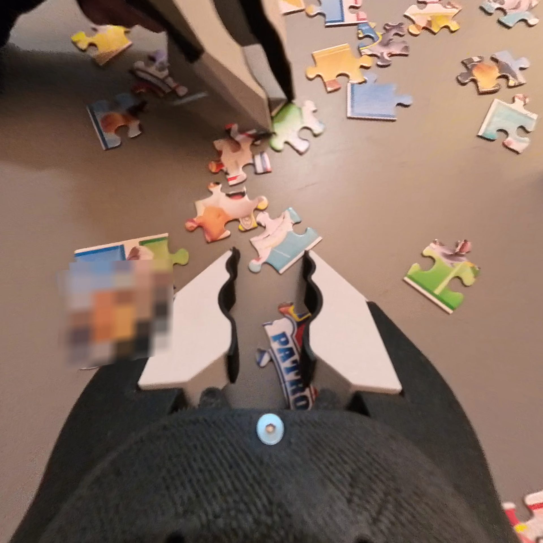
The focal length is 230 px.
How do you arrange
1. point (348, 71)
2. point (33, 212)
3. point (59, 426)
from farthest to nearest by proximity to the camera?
1. point (348, 71)
2. point (33, 212)
3. point (59, 426)

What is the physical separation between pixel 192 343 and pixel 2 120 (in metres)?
0.250

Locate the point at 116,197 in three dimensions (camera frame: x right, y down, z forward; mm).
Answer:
(-111, -53, 164)

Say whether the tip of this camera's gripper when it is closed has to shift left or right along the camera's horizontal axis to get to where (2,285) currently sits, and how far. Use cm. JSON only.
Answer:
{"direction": "left", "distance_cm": 17.8}

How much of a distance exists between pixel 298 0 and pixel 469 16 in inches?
5.79

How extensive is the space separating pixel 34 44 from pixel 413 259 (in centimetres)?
34.6

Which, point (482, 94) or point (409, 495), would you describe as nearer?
point (409, 495)

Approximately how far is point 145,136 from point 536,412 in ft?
1.046

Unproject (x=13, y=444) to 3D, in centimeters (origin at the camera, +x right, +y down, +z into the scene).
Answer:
(-15.1, 10.1, 13.4)

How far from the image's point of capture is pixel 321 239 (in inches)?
6.24

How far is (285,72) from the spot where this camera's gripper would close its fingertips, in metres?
0.126

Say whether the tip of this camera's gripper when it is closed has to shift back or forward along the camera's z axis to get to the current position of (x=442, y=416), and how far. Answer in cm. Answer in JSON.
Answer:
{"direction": "back", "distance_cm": 9.7}

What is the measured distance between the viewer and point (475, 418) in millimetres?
137

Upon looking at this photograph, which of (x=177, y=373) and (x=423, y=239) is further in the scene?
(x=423, y=239)

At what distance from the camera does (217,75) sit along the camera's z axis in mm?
129

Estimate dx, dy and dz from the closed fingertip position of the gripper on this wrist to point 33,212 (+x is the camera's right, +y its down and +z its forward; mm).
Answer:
(-168, -27, 9)

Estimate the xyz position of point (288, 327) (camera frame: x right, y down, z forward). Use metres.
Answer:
(0.011, 0.036, 0.147)

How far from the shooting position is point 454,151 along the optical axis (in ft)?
0.561

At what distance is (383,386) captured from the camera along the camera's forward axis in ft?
0.204

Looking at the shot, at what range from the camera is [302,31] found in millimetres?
193

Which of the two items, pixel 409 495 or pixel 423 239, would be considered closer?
pixel 409 495

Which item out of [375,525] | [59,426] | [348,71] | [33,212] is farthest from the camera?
[348,71]

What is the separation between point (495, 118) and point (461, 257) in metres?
0.117

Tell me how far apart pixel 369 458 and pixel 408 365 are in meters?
0.032

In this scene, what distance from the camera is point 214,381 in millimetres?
69

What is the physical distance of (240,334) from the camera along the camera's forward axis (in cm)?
14.6

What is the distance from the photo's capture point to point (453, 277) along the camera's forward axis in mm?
153
